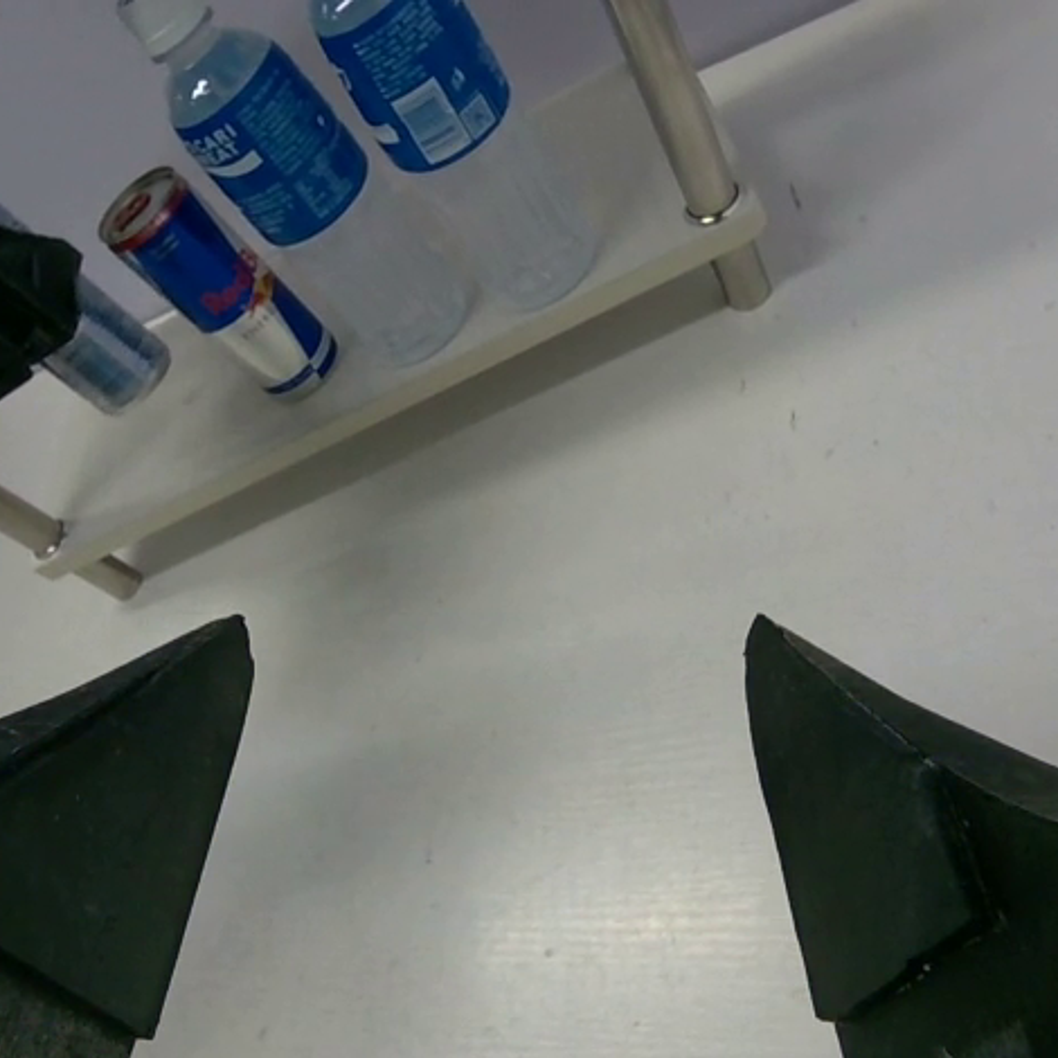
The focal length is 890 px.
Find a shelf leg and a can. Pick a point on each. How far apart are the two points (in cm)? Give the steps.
Shelf leg: pixel (649, 32), depth ≈ 36.2 cm
Can: pixel (158, 223), depth ≈ 42.8 cm
Difference in the image plane ≈ 23.7 cm
Depth difference = 42.8 - 36.2 = 6.6 cm
Straight-line distance = sqrt(difference in the image plane^2 + depth difference^2) = sqrt(23.7^2 + 6.6^2) = 24.6 cm
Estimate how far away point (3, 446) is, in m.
0.840
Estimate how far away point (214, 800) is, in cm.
13.4
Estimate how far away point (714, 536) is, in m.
0.419
